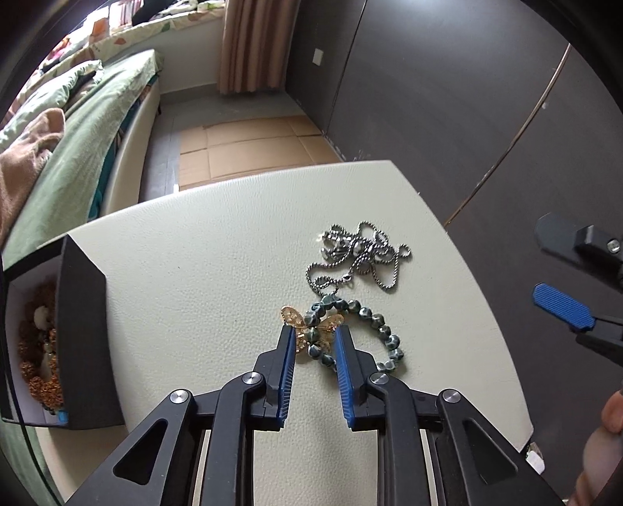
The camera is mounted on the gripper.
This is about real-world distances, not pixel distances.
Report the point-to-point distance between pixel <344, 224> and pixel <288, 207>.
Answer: 4.9 cm
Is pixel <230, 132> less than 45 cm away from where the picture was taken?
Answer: no
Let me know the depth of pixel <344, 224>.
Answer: 20.0 cm
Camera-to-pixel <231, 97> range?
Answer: 114.8 cm
